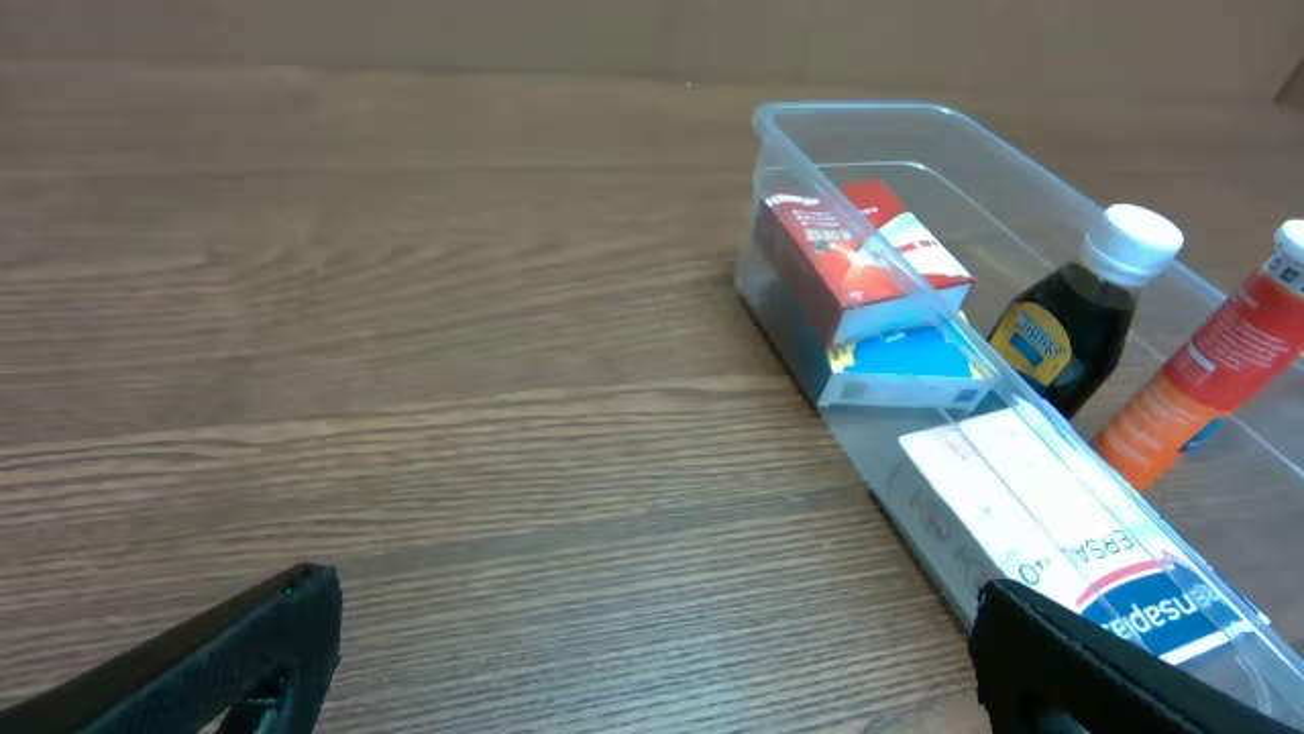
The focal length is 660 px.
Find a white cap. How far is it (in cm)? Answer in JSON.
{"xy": [1133, 237], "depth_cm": 25.1}
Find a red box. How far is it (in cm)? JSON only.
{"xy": [858, 306], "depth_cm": 28.6}
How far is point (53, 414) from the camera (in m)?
0.260
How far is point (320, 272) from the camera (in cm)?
34.2
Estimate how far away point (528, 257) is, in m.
0.377
